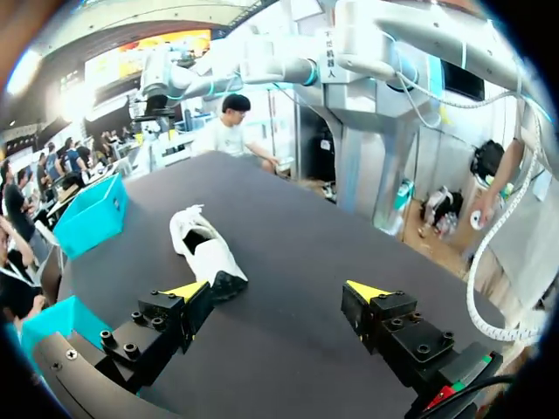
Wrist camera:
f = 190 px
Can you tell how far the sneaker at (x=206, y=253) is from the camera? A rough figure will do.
10 in

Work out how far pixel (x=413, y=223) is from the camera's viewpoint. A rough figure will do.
63 in

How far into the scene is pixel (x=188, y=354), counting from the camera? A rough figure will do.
8 in

